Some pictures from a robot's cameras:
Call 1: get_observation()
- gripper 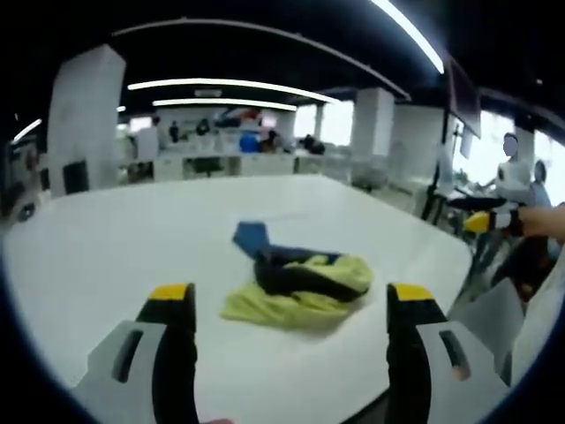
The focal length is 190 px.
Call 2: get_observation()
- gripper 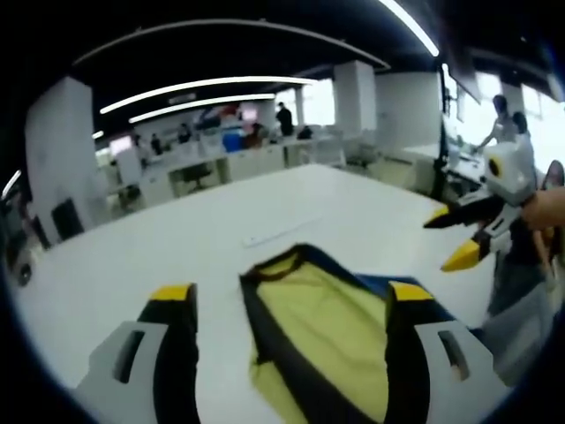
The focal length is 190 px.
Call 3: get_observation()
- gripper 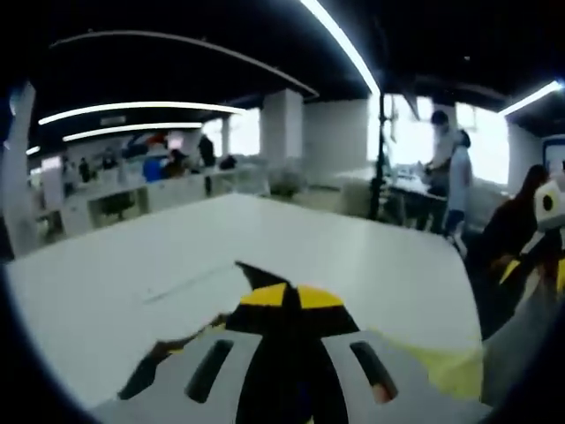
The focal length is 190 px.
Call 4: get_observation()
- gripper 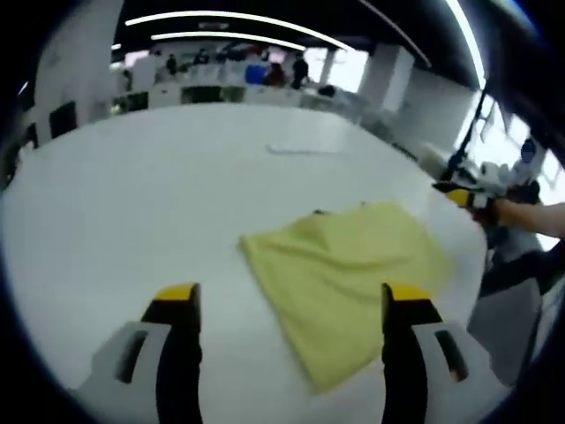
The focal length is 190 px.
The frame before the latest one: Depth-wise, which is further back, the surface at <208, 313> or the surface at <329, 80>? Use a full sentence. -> Looking at the surface at <208, 313> and the surface at <329, 80>, the one further back is the surface at <329, 80>.
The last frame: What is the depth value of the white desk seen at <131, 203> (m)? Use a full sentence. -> The z-distance from the camera to the white desk seen at <131, 203> is 0.23 m.
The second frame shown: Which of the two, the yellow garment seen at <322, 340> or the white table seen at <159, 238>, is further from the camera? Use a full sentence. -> Of the pair the yellow garment seen at <322, 340> and the white table seen at <159, 238>, the one farther out is the white table.
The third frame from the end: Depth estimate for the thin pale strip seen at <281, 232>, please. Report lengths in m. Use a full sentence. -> Relative to the camera, the thin pale strip seen at <281, 232> sits at a depth of 0.55 m.
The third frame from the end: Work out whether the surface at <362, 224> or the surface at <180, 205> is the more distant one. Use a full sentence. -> Out of the surface at <362, 224> and the surface at <180, 205>, the one further from the camera is the surface at <180, 205>.
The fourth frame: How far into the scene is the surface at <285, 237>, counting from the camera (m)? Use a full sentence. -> The range from the camera to the surface at <285, 237> is 0.25 m.
